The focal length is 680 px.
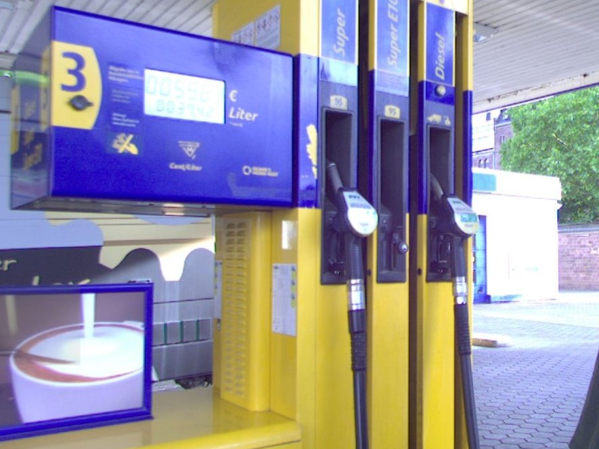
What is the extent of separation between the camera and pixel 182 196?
1528 millimetres

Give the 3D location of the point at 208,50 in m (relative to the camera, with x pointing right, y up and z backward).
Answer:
(-0.17, 0.33, -1.37)

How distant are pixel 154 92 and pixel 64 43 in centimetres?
21

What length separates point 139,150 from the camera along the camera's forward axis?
1.29 metres

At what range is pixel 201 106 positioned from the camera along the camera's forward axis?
1356 millimetres

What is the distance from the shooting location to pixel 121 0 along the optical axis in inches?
52.9

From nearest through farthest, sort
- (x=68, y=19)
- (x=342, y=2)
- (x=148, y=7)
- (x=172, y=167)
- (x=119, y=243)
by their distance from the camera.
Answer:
(x=148, y=7) → (x=68, y=19) → (x=172, y=167) → (x=342, y=2) → (x=119, y=243)

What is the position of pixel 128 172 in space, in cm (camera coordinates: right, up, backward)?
(-29, 9, -125)

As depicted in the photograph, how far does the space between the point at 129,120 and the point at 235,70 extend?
26cm

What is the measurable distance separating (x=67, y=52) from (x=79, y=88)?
7cm

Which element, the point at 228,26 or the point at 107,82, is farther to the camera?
the point at 107,82

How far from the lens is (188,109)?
164 centimetres

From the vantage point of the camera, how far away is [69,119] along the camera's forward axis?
4.71 ft

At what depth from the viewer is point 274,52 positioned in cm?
142

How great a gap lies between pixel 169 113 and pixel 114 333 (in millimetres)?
4222

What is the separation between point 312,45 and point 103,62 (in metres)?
0.50

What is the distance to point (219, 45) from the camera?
54.4 inches

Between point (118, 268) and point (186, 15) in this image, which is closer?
point (186, 15)

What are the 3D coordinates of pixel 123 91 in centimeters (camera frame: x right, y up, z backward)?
(-30, 23, -129)

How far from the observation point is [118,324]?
5307 mm

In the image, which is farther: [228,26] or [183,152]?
[183,152]

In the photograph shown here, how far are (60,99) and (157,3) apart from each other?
0.36m

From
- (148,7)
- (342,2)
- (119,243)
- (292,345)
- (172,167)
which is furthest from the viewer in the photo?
(292,345)
